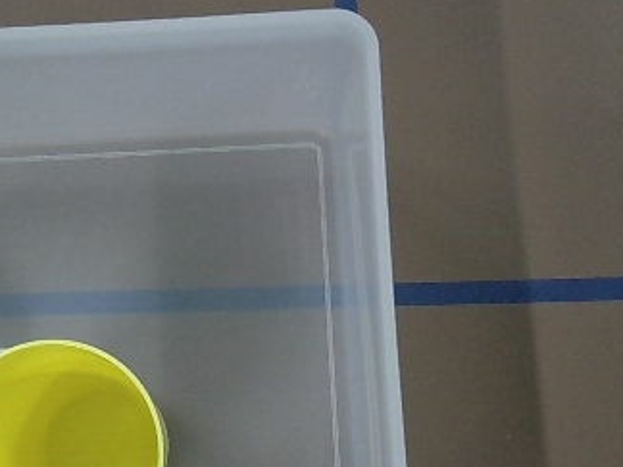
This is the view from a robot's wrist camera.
How far does the point at x=189, y=381 lie from the point of view of this shot in mm? Leave out the unit.

379

How far does the point at x=564, y=446 lie from the point of view of this shot in mm? Leave out the unit.

377

How far does the point at x=491, y=344 lie from the point of view of this shot in mm? Leave out the unit.

385

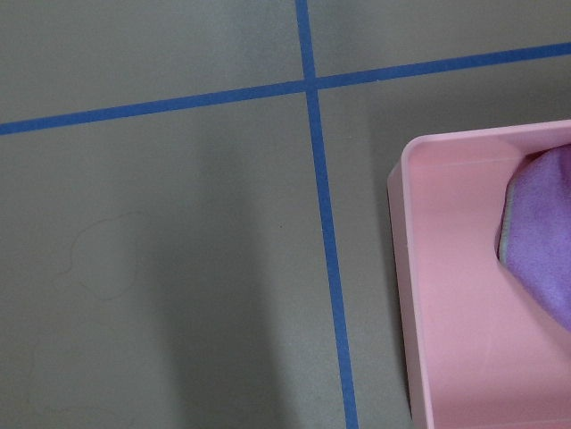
How far does the point at x=338, y=378 lie from the point of view of this shot in mm? Leave out the unit.

354

How far does the point at x=477, y=323 lie from the point of view of this shot in mm? Leave out the unit.

345

How far does the point at x=546, y=153 lie from the point of view of this shot in mm? Leave out the unit.

323

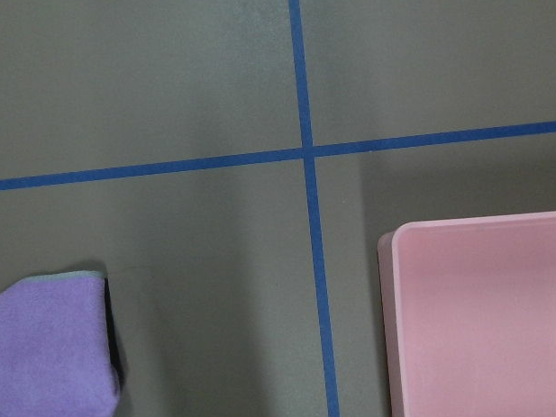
How far does the point at x=387, y=228 lie from the point of view of this shot in mm? Leave out the unit.

378

How far does the point at x=332, y=392 lie from the point of view of this shot in mm? Leave out the unit.

375

How far does the point at x=255, y=50 lie from the point of view of this shot in mm? Leave out the unit.

391

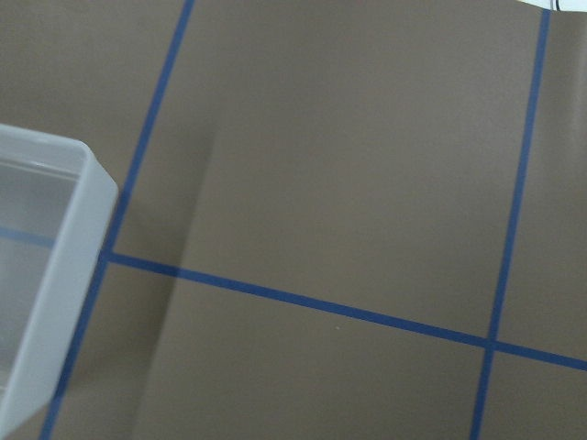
How far does the point at x=37, y=242 lie from the point of view of this shot in mm? Leave out the unit.

403

How far does the point at x=330, y=237 lie from the point of view of this shot in mm? Leave out the unit.

432

How far does the point at x=428, y=358 lie from the point of view of this shot in mm? Leave out the unit.

427

